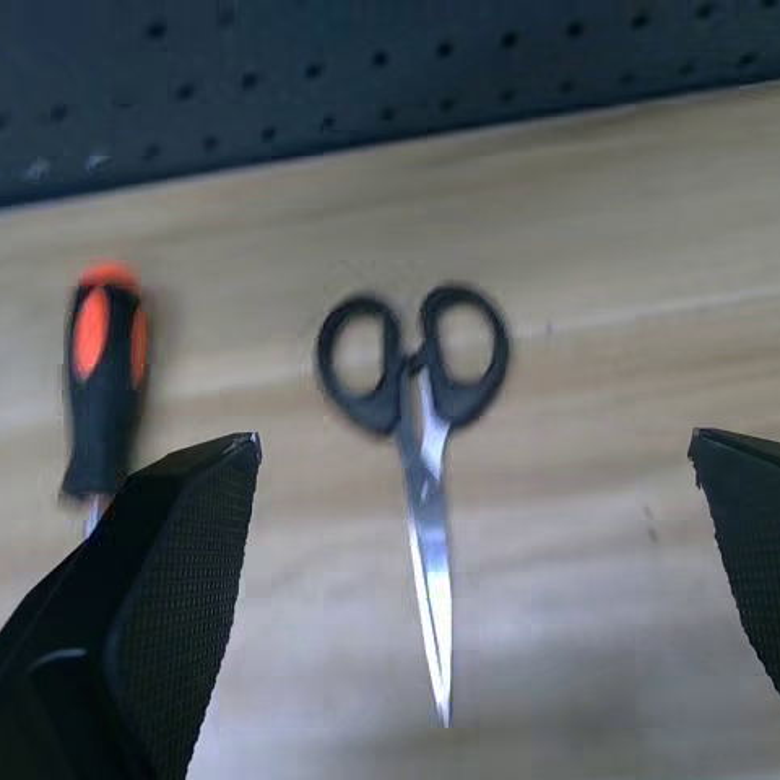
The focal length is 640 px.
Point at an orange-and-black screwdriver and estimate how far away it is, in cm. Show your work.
Position in the image: (104, 382)
Opposite edges: (65, 384), (144, 386)
Size in the image = sqrt((144 - 65)^2 + (386 - 384)^2) = 79 px
Physical size ≈ 2.6 cm
Distance from the camera = focal length * physical size / size in the image = 640 * 2.6 / 79 = 21.1 cm
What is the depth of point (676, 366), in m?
0.220
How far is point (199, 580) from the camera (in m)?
0.077
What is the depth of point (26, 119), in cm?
24.2
